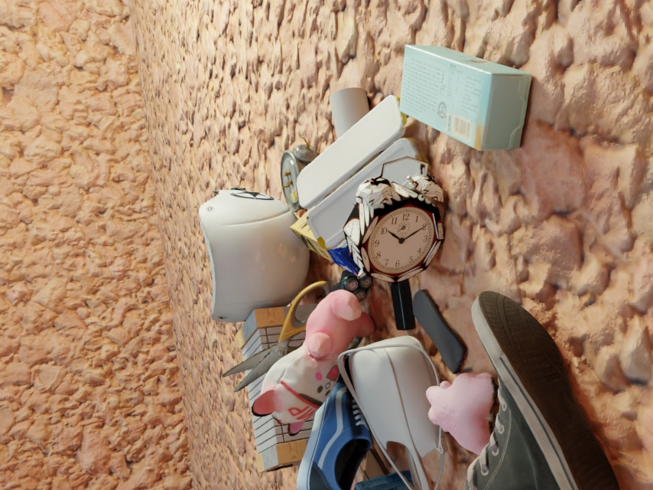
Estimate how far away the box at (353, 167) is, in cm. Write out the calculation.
Edge pixels: (311, 231), (416, 143)
True span across the line of sight ≈ 17.9 cm
Apparent span = √((416 − 311)² + (231 − 143)²) = 137 px
Focal length ≈ 700 px
Depth = focal length × true span / apparent span = 700 × 17.9 / 137 = 91.5 cm
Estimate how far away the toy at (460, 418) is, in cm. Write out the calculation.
Edge pixels: (474, 373), (474, 454)
True span across the line of sight ≈ 9.2 cm
Apparent span = 454 − 373 = 81 px
Depth = focal length × true span / apparent span = 700 × 9.2 / 81 = 79.5 cm
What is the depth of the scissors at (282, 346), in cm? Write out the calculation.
Edge pixels: (323, 280), (233, 374)
True span across the line of sight ≈ 19.9 cm
Apparent span = √((323 − 233)² + (374 − 280)²) = 130 px
Depth = focal length × true span / apparent span = 700 × 19.9 / 130 = 107.2 cm
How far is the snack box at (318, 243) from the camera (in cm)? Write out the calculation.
Edge pixels: (295, 222), (358, 271)
True span across the line of sight ≈ 12.0 cm
Apparent span = √((358 − 295)² + (271 − 222)²) = 80 px
Depth = focal length × true span / apparent span = 700 × 12.0 / 80 = 105.0 cm
